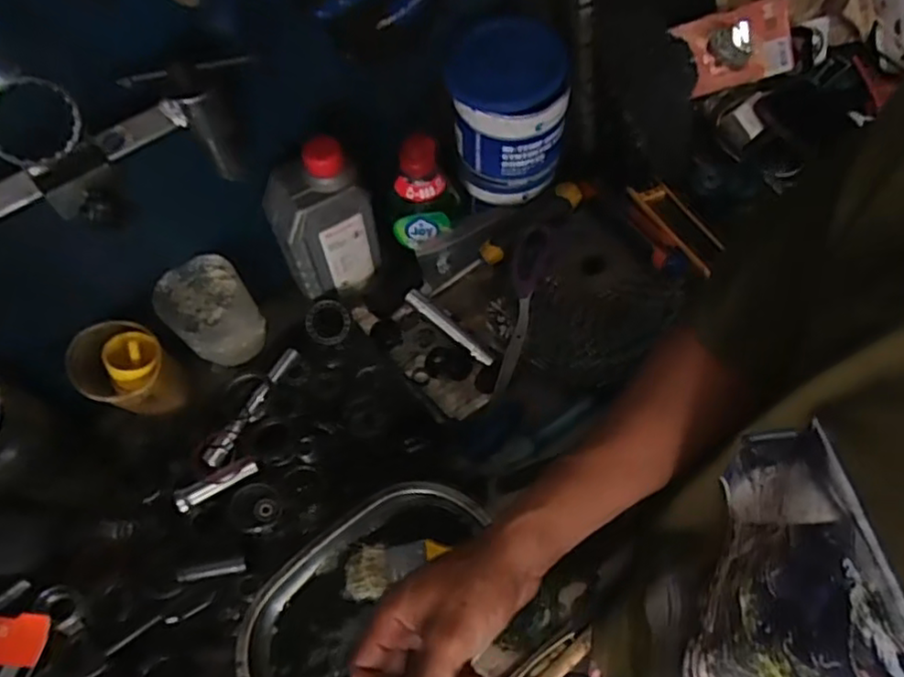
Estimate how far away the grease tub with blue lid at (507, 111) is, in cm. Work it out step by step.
Opposite edges: (507, 16), (507, 205)
Real size ≈ 17.4 cm
Size in pixels = 205 - 16 = 189 px
Focal length ≈ 660 px
Depth = focal length * real size / size in pixels = 660 * 17.4 / 189 = 60.8 cm
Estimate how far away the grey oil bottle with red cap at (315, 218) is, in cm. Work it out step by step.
Opposite edges: (303, 146), (365, 287)
Real size ≈ 13.5 cm
Size in pixels = sqrt((365 - 303)^2 + (287 - 146)^2) = 154 px
Depth = focal length * real size / size in pixels = 660 * 13.5 / 154 = 57.9 cm
